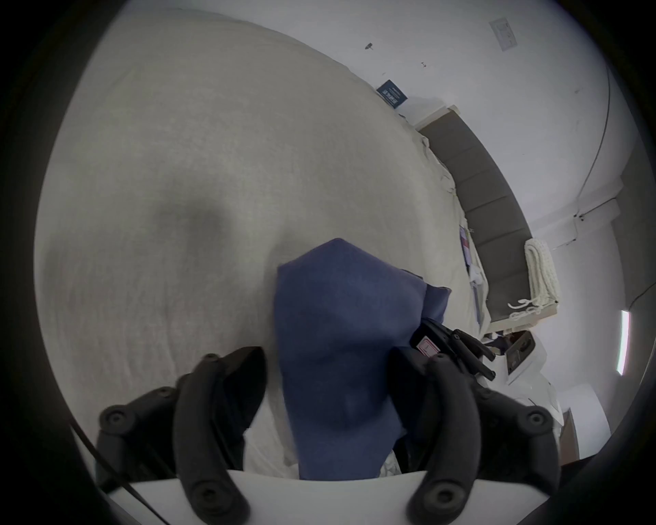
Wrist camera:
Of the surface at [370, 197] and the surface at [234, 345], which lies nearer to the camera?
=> surface at [234, 345]
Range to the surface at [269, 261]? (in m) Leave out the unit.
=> 0.122
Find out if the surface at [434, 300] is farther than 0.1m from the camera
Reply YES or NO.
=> YES
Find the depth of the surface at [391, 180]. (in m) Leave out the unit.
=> 0.303
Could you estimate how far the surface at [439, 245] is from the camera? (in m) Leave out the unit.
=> 0.388
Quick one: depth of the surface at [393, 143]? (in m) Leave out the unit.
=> 0.405
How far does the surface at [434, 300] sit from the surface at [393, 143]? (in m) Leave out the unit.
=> 0.402
